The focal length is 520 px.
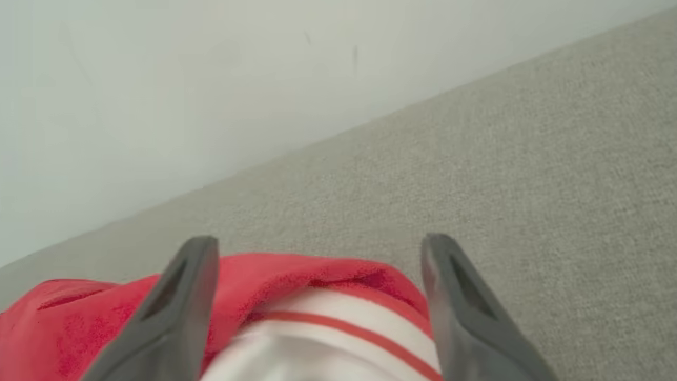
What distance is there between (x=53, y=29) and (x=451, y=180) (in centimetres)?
45.6

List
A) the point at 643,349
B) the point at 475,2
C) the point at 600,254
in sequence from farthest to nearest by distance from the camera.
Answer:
the point at 475,2 > the point at 600,254 > the point at 643,349

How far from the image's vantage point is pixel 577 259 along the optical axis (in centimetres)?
18.4

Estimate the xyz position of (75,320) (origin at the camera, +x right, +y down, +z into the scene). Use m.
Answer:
(-0.109, 0.054, 0.208)

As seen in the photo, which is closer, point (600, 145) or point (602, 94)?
point (600, 145)

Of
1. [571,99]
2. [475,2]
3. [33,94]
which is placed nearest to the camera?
[571,99]

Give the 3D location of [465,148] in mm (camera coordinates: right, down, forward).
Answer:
(67, -22, 275)

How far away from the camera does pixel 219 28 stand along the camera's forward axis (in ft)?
1.607

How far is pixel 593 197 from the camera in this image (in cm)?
20.3

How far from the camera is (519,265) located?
19.4cm

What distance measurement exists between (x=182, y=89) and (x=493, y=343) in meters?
0.506

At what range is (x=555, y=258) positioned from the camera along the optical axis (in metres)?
0.189

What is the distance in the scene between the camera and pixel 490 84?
0.333m

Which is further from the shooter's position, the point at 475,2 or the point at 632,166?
the point at 475,2

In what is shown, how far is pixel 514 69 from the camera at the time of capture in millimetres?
342

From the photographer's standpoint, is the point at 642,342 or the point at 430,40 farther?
the point at 430,40

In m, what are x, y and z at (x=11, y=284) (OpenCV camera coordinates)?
(-0.316, 0.090, 0.485)

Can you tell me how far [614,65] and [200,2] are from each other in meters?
0.355

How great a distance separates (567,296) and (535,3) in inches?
12.93

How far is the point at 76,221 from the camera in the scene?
0.678 meters

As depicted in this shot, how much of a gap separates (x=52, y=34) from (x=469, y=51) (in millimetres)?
406

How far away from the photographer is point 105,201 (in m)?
0.645

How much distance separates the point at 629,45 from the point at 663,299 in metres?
0.176
